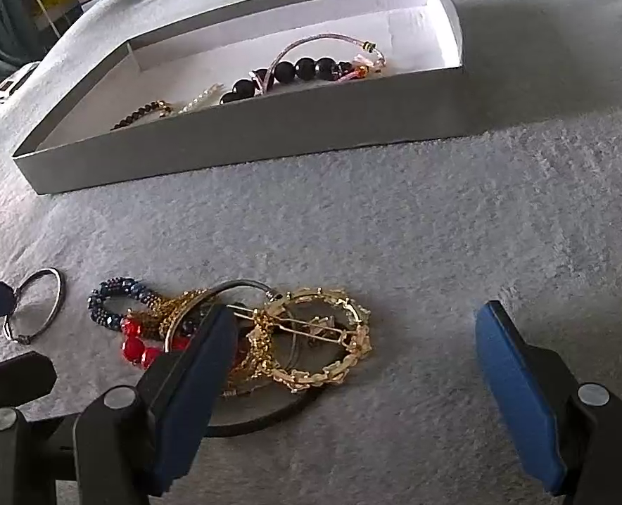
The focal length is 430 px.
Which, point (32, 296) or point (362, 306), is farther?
point (32, 296)

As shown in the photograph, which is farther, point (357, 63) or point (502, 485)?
point (357, 63)

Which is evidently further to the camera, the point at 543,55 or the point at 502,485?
the point at 543,55

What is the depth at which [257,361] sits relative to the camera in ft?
0.444

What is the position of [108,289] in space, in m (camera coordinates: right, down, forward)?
(-0.092, 0.019, 0.183)

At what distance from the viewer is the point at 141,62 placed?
37.7 centimetres

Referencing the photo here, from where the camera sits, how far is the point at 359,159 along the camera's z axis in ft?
0.650

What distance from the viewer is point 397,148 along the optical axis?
0.196 meters

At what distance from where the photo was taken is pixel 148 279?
184 mm

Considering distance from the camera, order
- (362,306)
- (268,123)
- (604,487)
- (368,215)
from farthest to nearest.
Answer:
(268,123) > (368,215) > (362,306) > (604,487)

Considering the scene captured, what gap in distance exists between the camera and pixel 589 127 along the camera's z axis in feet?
0.555

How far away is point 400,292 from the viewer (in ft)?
0.474

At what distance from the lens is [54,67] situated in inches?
20.63

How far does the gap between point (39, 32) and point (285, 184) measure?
228.6cm

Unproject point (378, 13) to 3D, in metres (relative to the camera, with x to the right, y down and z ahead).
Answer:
(0.052, -0.194, 0.311)

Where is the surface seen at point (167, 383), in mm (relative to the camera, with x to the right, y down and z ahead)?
(-31, 28, 86)

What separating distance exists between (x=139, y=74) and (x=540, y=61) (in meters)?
0.353

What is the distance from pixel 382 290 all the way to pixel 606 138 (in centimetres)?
12.8

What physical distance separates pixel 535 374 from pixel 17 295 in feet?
0.812

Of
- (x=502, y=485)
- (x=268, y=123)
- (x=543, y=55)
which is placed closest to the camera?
(x=502, y=485)

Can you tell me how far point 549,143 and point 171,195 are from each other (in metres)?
0.190

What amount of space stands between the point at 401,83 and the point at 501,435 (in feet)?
0.466

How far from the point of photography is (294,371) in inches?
5.17
